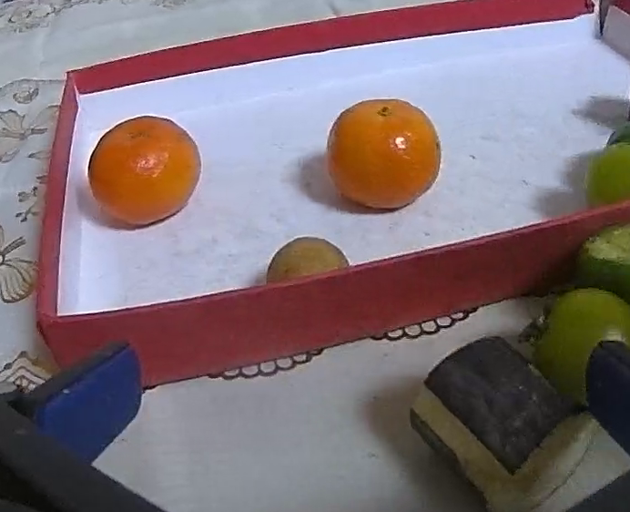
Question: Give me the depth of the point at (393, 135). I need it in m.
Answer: 0.24 m

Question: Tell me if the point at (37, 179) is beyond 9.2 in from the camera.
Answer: Yes

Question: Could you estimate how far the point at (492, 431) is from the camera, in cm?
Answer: 14 cm

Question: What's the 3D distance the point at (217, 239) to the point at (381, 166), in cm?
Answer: 7 cm

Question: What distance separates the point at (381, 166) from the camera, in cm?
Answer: 24 cm

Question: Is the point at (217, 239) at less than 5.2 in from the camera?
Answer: No

